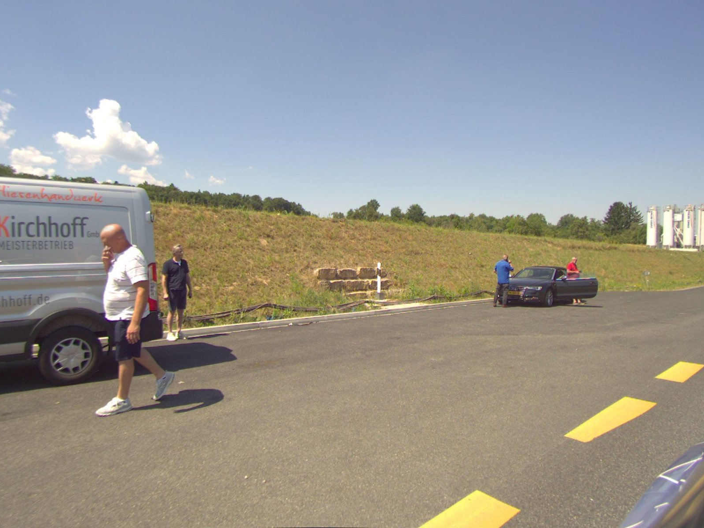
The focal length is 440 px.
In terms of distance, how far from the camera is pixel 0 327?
472 centimetres

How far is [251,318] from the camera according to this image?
10886 millimetres

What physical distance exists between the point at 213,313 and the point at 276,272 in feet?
11.4

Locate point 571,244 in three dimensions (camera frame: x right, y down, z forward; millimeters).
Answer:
(16310, -1431, 33810)

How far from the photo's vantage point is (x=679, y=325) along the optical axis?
35.6 feet

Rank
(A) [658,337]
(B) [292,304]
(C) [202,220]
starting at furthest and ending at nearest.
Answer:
(C) [202,220] → (B) [292,304] → (A) [658,337]

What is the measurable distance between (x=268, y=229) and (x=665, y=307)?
45.2ft

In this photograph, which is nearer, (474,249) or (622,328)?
(622,328)

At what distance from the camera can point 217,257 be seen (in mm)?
13102

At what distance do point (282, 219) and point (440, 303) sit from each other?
22.2 feet

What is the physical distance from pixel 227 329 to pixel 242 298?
7.98ft

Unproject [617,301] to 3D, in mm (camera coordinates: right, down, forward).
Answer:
(9954, 1361, 17209)

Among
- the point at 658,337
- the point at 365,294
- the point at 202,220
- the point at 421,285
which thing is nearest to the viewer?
the point at 658,337

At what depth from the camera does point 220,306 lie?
11.1 m

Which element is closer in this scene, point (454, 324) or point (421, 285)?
point (454, 324)

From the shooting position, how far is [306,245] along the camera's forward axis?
1644 centimetres

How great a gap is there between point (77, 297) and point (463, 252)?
20.2 meters

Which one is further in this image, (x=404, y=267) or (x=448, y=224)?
(x=448, y=224)

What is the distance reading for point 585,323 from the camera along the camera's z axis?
1108 centimetres

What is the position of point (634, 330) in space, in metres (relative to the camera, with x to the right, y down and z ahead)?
(6.12, 1.39, 9.97)

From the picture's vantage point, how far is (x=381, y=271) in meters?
17.6

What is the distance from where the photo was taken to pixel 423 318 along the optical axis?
38.1 ft

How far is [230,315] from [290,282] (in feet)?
12.7
